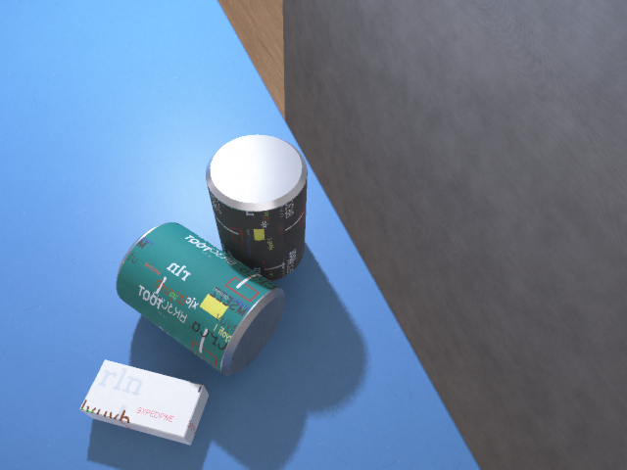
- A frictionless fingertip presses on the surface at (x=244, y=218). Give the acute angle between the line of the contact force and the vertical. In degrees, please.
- Approximately 90°
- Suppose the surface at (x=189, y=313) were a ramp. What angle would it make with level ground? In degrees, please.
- Approximately 40°
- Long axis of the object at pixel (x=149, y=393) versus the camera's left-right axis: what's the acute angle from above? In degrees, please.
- Approximately 13°
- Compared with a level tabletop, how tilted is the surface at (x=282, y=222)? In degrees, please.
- Approximately 90°
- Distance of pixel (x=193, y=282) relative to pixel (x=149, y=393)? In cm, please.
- Approximately 8 centimeters
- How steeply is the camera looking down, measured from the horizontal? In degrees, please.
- Approximately 56°
